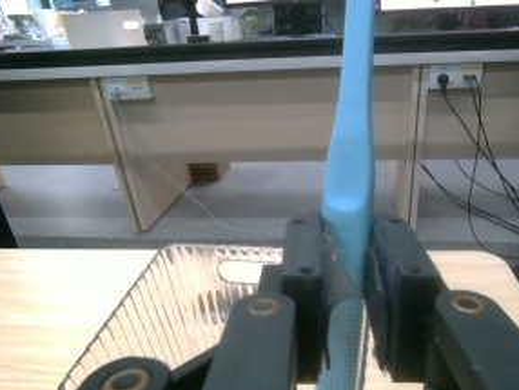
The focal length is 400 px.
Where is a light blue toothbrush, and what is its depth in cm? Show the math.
Location: (349, 176)
Edge pixels: (323, 216), (370, 219)
Size in pixels = √((370 - 323)² + (219 - 216)²) = 47 px
Real size ≈ 1.1 cm
Depth = focal length × real size / size in pixels = 400 × 1.1 / 47 = 9.4 cm
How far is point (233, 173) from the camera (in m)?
2.372
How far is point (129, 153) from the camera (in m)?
1.635
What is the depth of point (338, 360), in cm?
9.4
